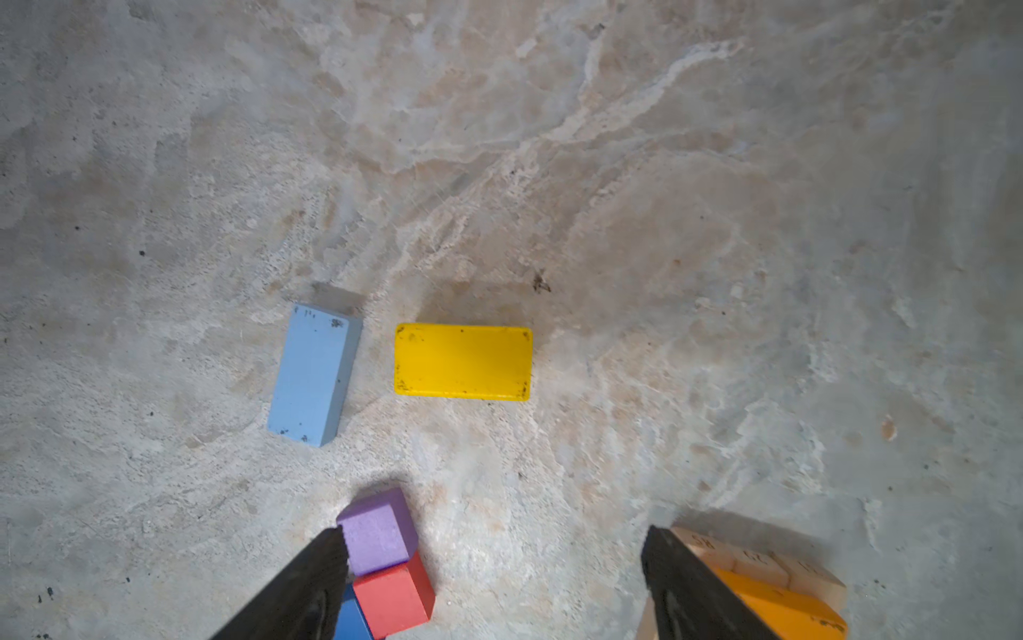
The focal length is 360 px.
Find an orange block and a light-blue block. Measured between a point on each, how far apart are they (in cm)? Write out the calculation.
Orange block: at (396, 596), depth ≈ 17.6 cm
Light-blue block: at (321, 343), depth ≈ 17.0 cm
Offset in the image plane ≈ 12.1 cm
Depth offset = 17.6 - 17.0 = 0.6 cm
Distance = √(offset in the image plane² + depth offset²) = √(12.1² + 0.6²) = 12.1 cm
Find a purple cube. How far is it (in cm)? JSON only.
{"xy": [374, 521], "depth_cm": 17.4}
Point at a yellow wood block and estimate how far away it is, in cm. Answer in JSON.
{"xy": [797, 616], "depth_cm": 15.0}
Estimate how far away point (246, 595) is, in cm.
19.8
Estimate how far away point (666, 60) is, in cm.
16.4
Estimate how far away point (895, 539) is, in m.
0.172
